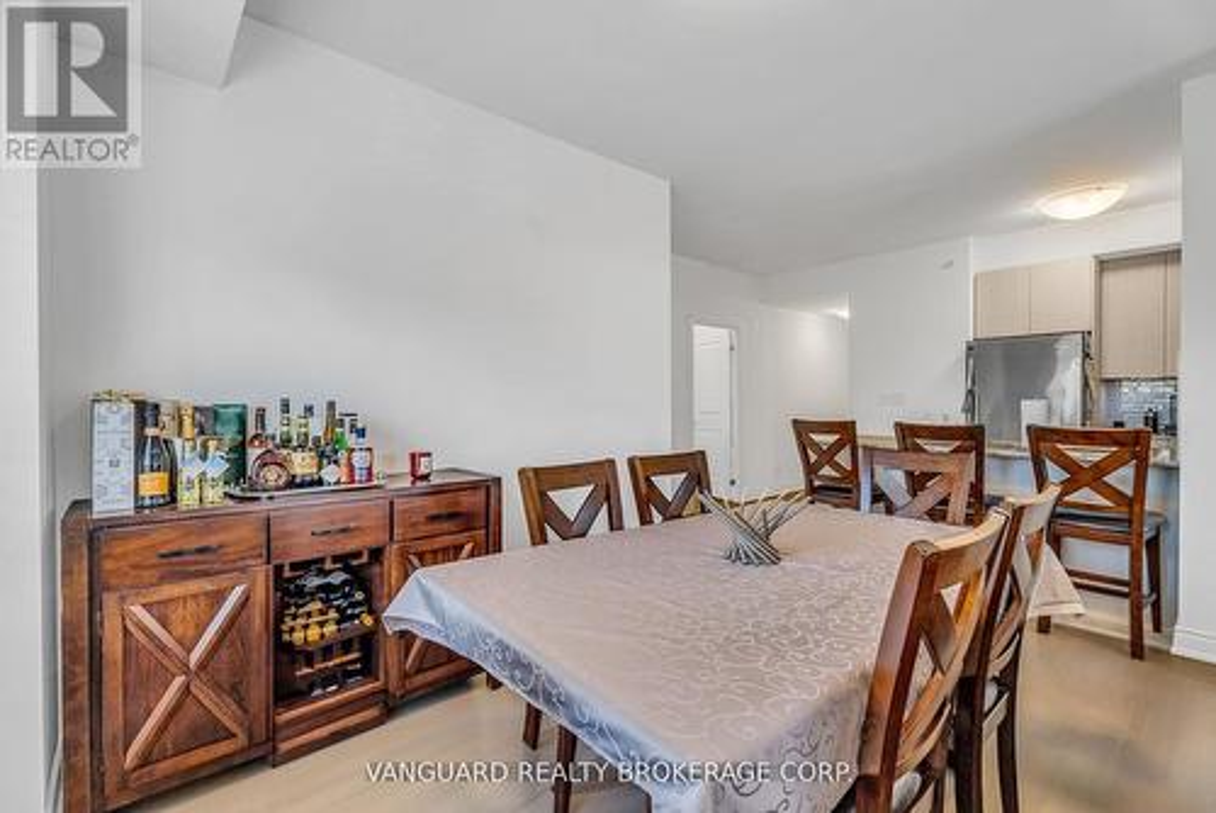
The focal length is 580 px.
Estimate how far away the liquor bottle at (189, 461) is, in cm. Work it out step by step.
Endpoints: (188, 402), (189, 508)
Actual size ≈ 32.2 cm
Apparent size = √((189 − 188)² + (508 − 402)²) = 106 px
Depth = focal length × actual size ÷ apparent size = 580 × 32.2 ÷ 106 = 176.2 cm
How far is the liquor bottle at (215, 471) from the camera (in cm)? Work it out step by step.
Endpoints: (217, 438), (212, 505)
Actual size ≈ 21.0 cm
Apparent size = √((217 − 212)² + (505 − 438)²) = 67 px
Depth = focal length × actual size ÷ apparent size = 580 × 21.0 ÷ 67 = 181.8 cm
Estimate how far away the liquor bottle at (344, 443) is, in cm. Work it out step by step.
Endpoints: (347, 412), (341, 482)
Actual size ≈ 26.1 cm
Apparent size = √((347 − 341)² + (482 − 412)²) = 70 px
Depth = focal length × actual size ÷ apparent size = 580 × 26.1 ÷ 70 = 216.3 cm
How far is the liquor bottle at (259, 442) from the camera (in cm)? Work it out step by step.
Endpoints: (254, 406), (254, 478)
Actual size ≈ 24.5 cm
Apparent size = 478 − 406 = 72 px
Depth = focal length × actual size ÷ apparent size = 580 × 24.5 ÷ 72 = 197.4 cm
